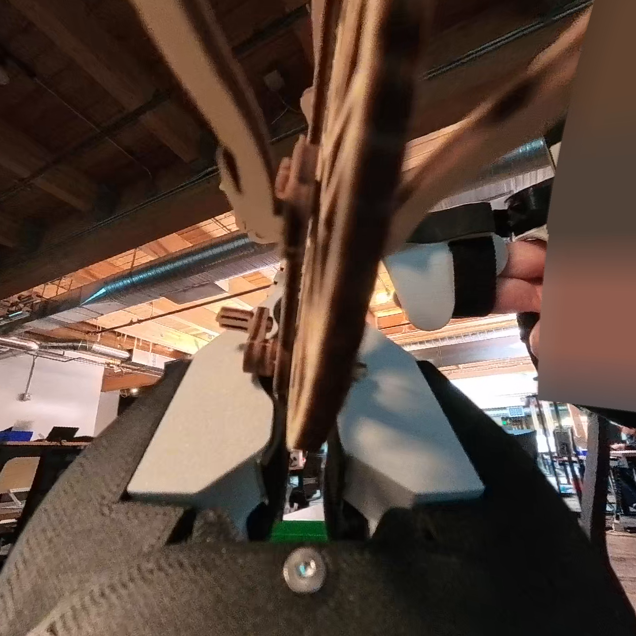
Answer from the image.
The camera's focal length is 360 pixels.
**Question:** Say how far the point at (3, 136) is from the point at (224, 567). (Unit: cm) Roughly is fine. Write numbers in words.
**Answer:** Three hundred eighty-eight centimetres

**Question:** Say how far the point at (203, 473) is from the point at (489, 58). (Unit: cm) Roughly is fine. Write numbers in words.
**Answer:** Two hundred eighty centimetres

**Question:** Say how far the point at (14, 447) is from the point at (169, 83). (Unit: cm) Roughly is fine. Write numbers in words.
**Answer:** Two hundred sixty-six centimetres

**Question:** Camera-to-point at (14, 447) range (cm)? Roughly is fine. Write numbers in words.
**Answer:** Two hundred seventeen centimetres

